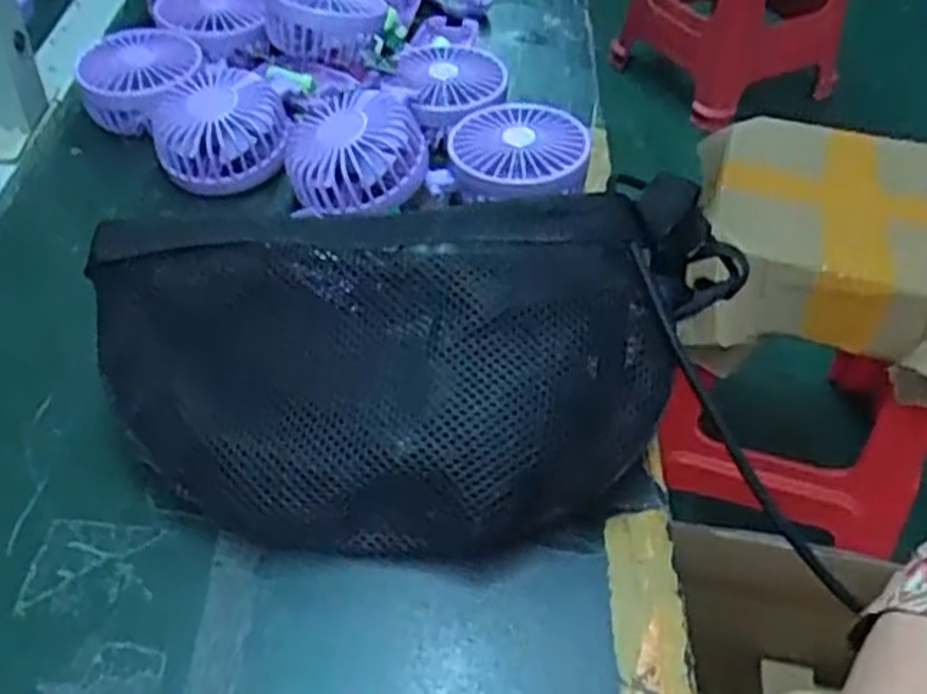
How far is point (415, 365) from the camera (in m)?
0.380
